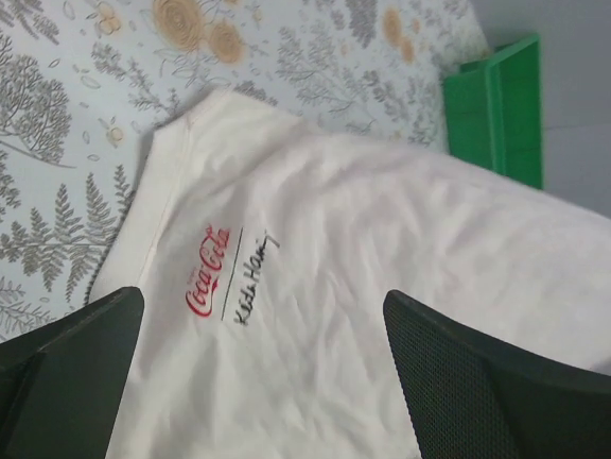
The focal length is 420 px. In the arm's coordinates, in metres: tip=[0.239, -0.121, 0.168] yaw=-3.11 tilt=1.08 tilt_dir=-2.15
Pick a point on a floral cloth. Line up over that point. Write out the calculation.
Floral cloth: pixel (55, 82)
Spot straight below the gripper: (82, 265)
Error right in the image ≈ -0.015 m
Error up in the image ≈ 0.105 m
Image right, in the arm's axes = (cos(yaw), sin(yaw)) = (cos(-3.11), sin(-3.11)) = (-1.000, -0.032)
Image up, in the arm's axes = (-sin(yaw), cos(yaw)) = (0.032, -1.000)
Move = error right × image right + error up × image up = -0.015 × (-1.000, -0.032) + 0.105 × (0.032, -1.000) = (0.018, -0.105) m
Goal = tip + move = (0.239, -0.121) + (0.018, -0.105) = (0.257, -0.226) m
Length of the move = √(0.018² + (-0.105)²) = 0.107 m
Lined up before moving (within 0.02 m)? 0.107 ≥ 0.02, so no
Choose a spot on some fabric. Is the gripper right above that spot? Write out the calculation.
Fabric: pixel (213, 417)
Spot straight below the gripper: (82, 265)
Error right in the image ≈ 0.062 m
Error up in the image ≈ -0.099 m
Image right, in the arm's axes = (cos(yaw), sin(yaw)) = (cos(-3.11), sin(-3.11)) = (-1.000, -0.032)
Image up, in the arm's axes = (-sin(yaw), cos(yaw)) = (0.032, -1.000)
Move = error right × image right + error up × image up = 0.062 × (-1.000, -0.032) + (-0.099) × (0.032, -1.000) = (-0.065, 0.097) m
Goal = tip + move = (0.239, -0.121) + (-0.065, 0.097) = (0.174, -0.024) m
Length of the move = √((-0.065)² + 0.097²) = 0.117 m
Lined up (within 0.02 m)? 0.117 ≥ 0.02, so no
